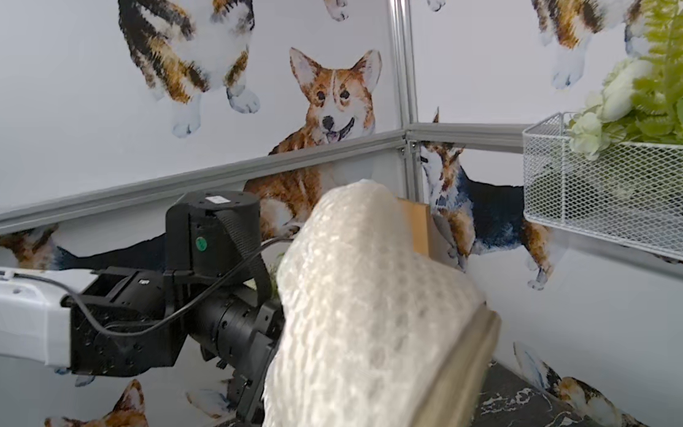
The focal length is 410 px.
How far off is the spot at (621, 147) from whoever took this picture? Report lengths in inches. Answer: Measured from the camera, the spot at (621, 147) is 15.7in away.
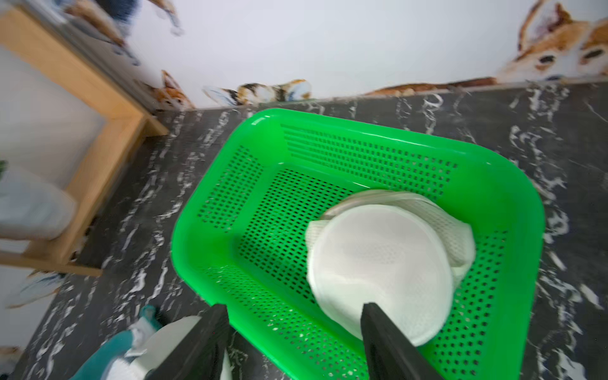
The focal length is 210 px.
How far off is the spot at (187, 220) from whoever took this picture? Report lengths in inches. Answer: Measured from the camera, the spot at (187, 220) is 12.4in away.
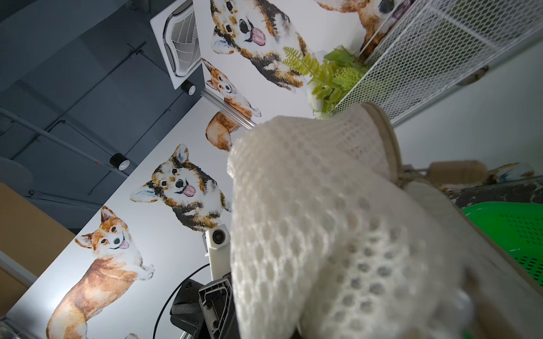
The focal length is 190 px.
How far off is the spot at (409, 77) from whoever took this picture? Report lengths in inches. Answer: Measured from the camera, the spot at (409, 77) is 12.1in away.
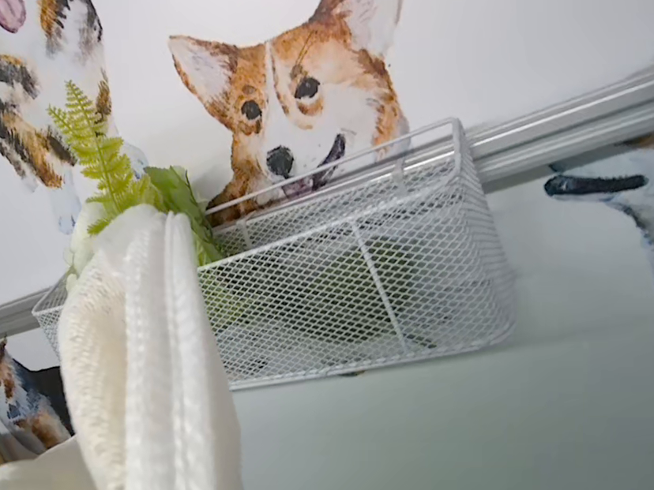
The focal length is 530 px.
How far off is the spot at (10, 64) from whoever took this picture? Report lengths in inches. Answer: Measured from the camera, the spot at (10, 64) is 20.3in away.
